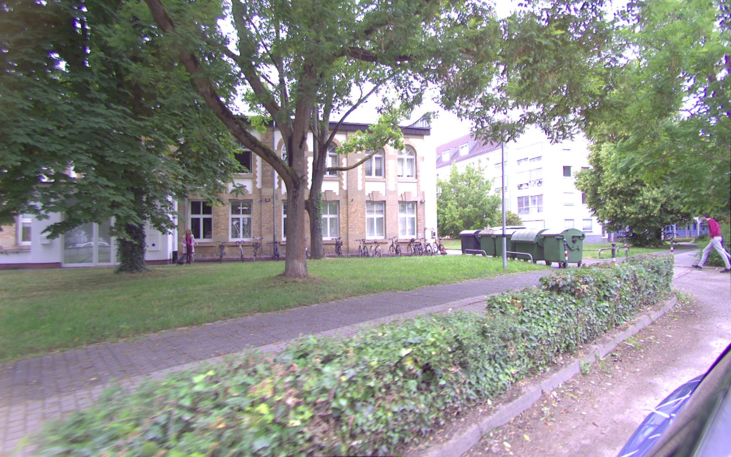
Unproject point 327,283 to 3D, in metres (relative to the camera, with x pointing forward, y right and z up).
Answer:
(8.89, -0.77, -1.33)

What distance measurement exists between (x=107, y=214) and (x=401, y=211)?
59.0 ft

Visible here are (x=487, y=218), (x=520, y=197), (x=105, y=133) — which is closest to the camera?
(x=105, y=133)

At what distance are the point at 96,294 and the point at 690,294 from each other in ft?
42.0

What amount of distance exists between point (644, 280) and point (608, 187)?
26.7m

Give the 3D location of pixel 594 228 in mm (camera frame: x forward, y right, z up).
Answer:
(45029, 27828, -470)

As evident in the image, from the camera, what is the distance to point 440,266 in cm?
1294

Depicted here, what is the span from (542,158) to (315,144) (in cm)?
3730

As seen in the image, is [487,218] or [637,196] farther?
[487,218]

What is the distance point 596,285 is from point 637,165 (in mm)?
12975

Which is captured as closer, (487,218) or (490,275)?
(490,275)

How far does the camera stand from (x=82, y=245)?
1911 cm

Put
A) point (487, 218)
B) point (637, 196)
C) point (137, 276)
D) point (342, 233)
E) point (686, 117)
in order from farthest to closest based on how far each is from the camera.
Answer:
point (487, 218) > point (637, 196) > point (342, 233) > point (686, 117) > point (137, 276)

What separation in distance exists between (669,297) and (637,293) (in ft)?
7.62

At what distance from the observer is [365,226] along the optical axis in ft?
74.8

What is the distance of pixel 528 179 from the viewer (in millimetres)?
47651

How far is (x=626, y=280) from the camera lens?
5.38m

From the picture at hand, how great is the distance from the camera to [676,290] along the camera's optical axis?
8.18m

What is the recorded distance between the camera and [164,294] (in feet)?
25.0

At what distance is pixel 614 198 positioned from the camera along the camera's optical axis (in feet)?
93.1

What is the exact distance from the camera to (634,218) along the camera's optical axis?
2734cm

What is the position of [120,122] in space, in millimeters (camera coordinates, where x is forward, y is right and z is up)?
(10486, -6653, 2725)

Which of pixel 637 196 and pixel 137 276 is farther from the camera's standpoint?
pixel 637 196
